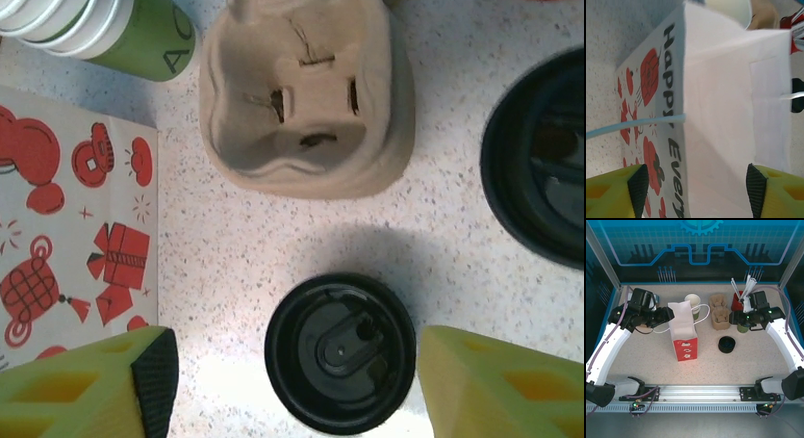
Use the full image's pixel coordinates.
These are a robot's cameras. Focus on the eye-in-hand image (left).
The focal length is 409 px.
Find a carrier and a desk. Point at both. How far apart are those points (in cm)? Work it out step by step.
Carrier: at (308, 97), depth ≈ 24.0 cm
Desk: at (443, 242), depth ≈ 27.3 cm
Gap in the image plane ≈ 12.9 cm
Depth gap = 27.3 − 24.0 = 3.3 cm
Straight-line distance = √(gap in the image plane² + depth gap²) = √(12.9² + 3.3²) = 13.3 cm
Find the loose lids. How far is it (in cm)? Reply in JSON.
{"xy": [339, 352], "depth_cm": 25.1}
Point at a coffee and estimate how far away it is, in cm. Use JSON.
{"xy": [558, 154], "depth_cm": 14.8}
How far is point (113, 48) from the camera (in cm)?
27.3
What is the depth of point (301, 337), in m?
0.262
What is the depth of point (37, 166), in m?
0.255
